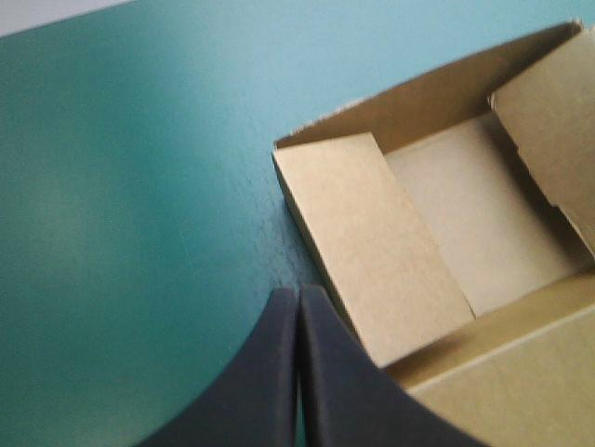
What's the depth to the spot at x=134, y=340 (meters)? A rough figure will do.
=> That's 0.42 meters.
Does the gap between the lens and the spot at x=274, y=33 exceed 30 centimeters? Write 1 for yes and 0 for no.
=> 1
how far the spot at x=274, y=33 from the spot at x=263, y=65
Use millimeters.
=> It's about 46 millimeters.
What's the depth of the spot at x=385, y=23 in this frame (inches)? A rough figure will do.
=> The spot at x=385, y=23 sits about 21 inches away.
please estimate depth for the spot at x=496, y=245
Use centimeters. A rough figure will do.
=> Looks like 43 centimeters.
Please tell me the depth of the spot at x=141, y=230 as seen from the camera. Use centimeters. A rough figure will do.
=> Looks like 45 centimeters.
